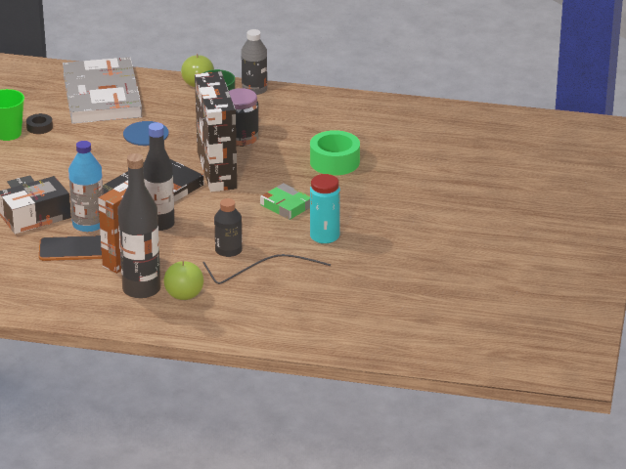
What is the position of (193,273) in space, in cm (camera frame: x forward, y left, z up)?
(427.8, 23.3, -7.5)

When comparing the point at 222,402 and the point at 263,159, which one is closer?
the point at 263,159

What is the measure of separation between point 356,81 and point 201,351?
285.9 cm

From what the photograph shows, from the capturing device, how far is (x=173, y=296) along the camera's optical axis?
4.29m

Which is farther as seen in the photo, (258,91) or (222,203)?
(258,91)

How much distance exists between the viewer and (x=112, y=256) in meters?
4.37

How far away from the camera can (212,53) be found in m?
7.08

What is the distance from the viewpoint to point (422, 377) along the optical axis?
410.5 centimetres

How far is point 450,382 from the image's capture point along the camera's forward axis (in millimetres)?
4095

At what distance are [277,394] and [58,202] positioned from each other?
1235mm

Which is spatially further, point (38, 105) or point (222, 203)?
point (38, 105)

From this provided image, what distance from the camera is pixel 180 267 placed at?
14.051 feet

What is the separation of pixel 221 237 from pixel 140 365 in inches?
52.34

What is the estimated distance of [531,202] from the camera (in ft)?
15.13

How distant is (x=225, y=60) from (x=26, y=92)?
6.850 ft

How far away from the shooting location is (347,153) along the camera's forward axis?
4.68 metres

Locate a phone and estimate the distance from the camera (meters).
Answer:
(69, 248), 4.450 meters

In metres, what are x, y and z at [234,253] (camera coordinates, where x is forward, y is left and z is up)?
(4.439, 0.159, -0.038)
